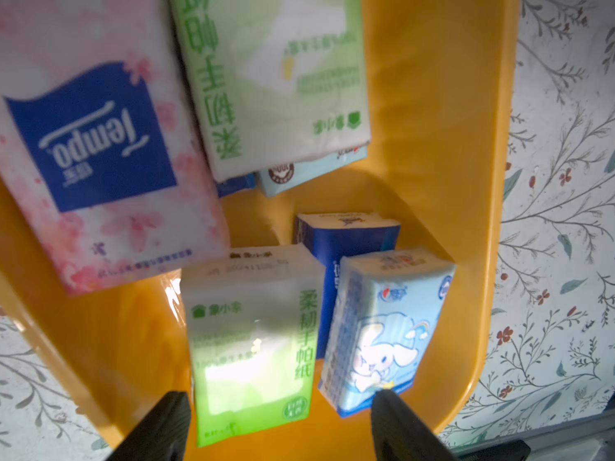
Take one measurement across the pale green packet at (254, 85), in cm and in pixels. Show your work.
Actual size: about 5.0 cm
Edge pixels: (191, 91), (365, 77)
Size in the image = sqrt((365 - 191)^2 + (91 - 77)^2) = 175 px
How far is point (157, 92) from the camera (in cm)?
6.9
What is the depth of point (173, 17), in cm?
6.8
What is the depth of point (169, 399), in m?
0.09
